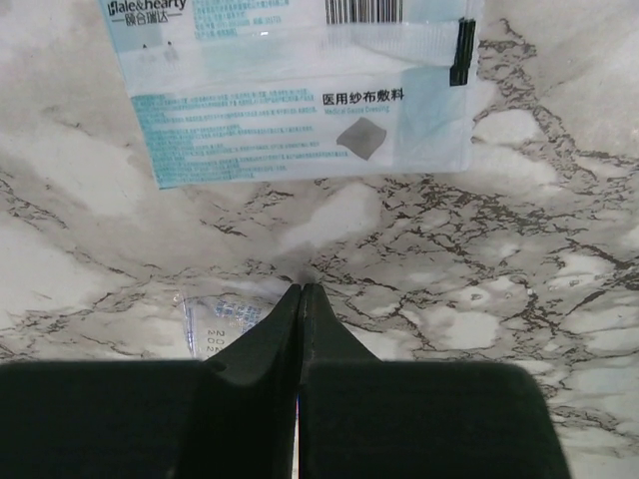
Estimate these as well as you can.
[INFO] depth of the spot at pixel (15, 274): 16.7 cm.
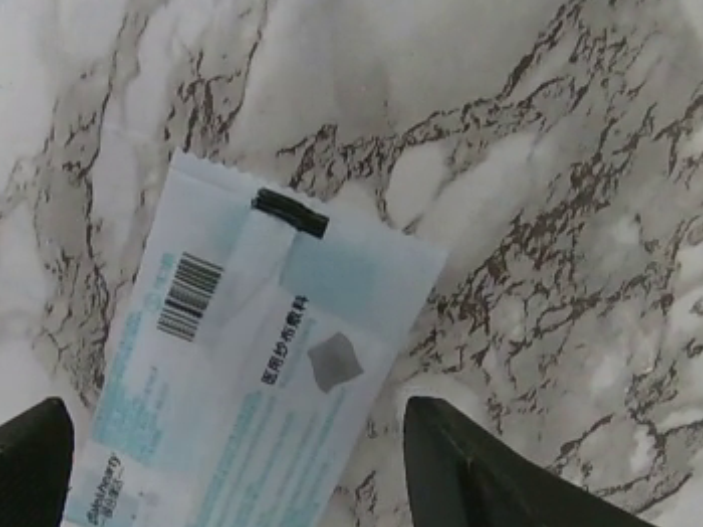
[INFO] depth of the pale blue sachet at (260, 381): 17.6 cm.
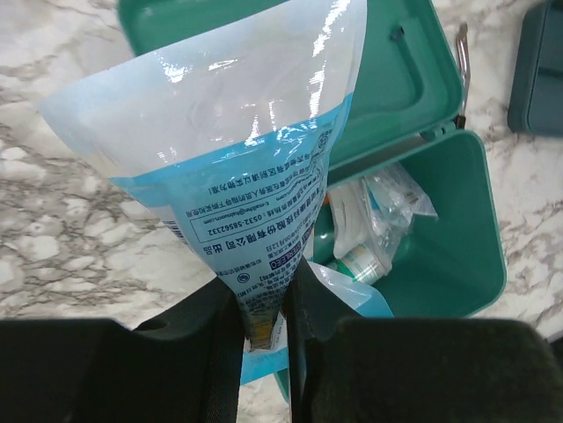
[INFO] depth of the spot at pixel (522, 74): 40.3 cm.
